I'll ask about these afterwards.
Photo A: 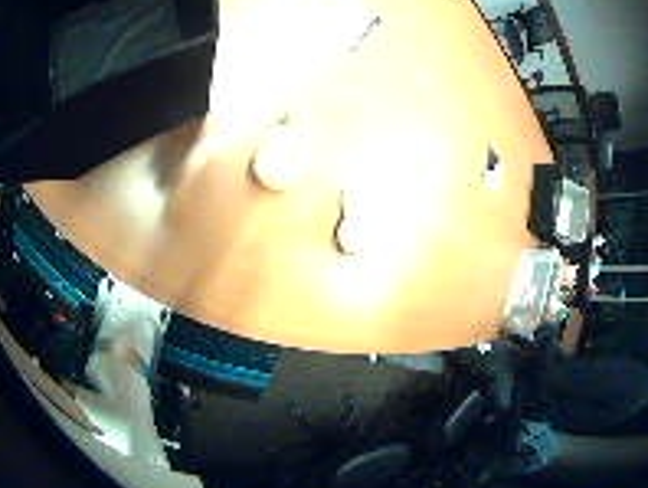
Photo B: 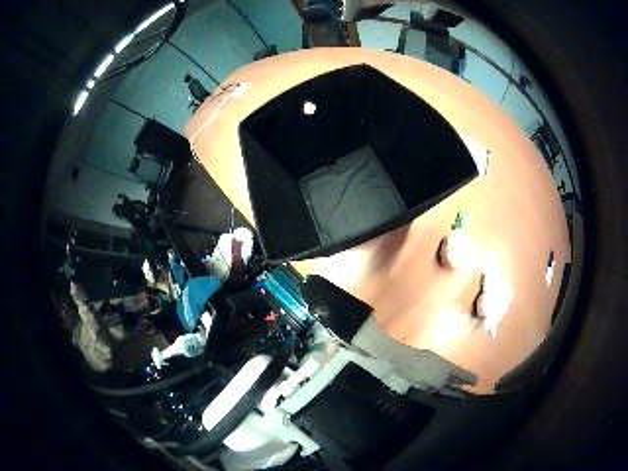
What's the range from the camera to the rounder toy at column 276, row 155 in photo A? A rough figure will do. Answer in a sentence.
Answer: In camera coordinates, the rounder toy at column 276, row 155 in photo A has a depth of 372 mm.
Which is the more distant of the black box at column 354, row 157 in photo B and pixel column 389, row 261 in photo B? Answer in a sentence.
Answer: Of the two, the black box at column 354, row 157 in photo B and pixel column 389, row 261 in photo B, the farther is the black box at column 354, row 157 in photo B.
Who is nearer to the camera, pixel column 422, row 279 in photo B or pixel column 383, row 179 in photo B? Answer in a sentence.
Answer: Looking at pixel column 422, row 279 in photo B and pixel column 383, row 179 in photo B, what sits nearer the lens is pixel column 422, row 279 in photo B.
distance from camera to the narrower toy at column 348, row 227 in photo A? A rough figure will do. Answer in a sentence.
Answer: The depth of the narrower toy at column 348, row 227 in photo A is 464 mm.
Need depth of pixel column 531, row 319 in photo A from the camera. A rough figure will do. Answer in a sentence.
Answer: In camera coordinates, pixel column 531, row 319 in photo A has a depth of 911 mm.
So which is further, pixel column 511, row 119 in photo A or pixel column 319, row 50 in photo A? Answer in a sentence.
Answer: Comparing how far pixel column 511, row 119 in photo A and pixel column 319, row 50 in photo A are from the camera, the farther is pixel column 511, row 119 in photo A.
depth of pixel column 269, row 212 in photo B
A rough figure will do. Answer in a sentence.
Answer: The distance between the lens and pixel column 269, row 212 in photo B is 217 mm.
